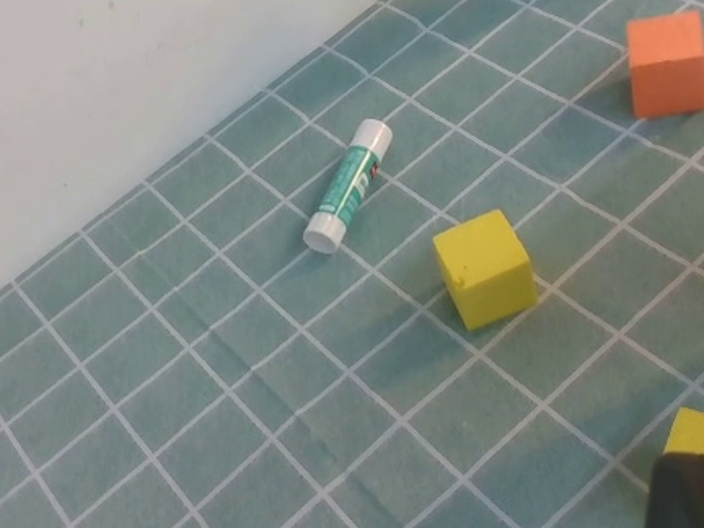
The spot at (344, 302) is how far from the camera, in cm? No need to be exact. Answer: 50cm
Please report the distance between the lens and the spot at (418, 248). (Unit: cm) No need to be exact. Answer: 51cm
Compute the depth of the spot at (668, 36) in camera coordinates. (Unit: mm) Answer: 501mm
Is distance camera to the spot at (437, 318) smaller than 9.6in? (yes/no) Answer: No
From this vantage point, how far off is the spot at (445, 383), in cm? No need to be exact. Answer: 45cm
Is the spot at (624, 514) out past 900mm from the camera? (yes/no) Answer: No
